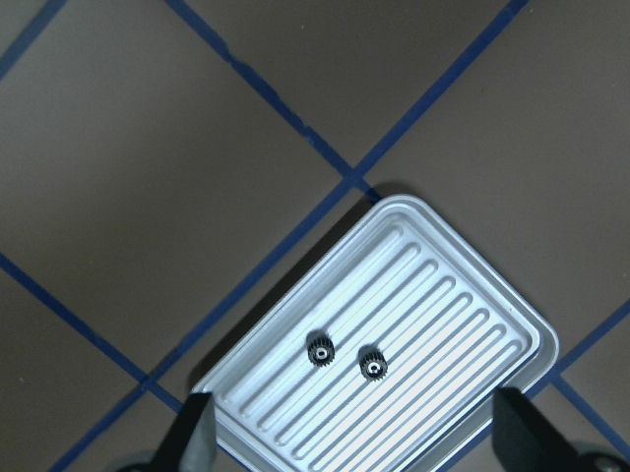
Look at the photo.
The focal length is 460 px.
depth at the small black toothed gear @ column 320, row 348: 36 centimetres.
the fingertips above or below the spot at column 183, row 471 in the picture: Above.
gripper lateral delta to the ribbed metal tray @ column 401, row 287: Right 5 centimetres.
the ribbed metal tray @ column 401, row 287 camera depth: 36 centimetres.
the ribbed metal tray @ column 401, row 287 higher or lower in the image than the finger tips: Higher.
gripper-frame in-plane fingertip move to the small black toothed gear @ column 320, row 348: Left 1 centimetre, down 5 centimetres.
